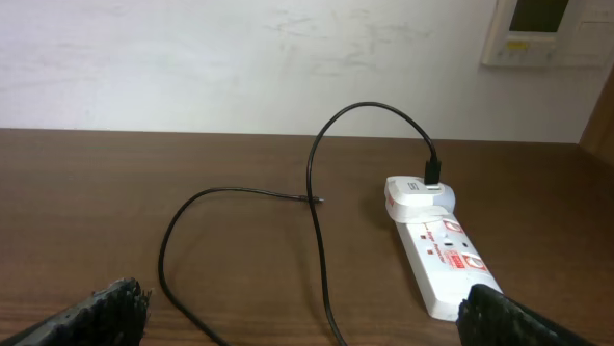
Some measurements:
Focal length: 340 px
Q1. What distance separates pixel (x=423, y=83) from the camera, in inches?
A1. 23.3 inches

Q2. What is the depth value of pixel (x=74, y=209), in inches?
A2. 16.0 inches

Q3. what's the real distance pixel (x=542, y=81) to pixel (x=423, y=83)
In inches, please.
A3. 8.5 inches

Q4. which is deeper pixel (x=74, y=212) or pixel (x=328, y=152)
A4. Pixel (x=328, y=152)

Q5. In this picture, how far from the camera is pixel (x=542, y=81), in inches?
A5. 23.5 inches

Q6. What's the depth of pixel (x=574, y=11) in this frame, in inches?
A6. 21.0 inches

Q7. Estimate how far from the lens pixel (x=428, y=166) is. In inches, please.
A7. 14.4 inches

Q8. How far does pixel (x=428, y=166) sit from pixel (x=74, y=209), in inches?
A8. 16.5 inches

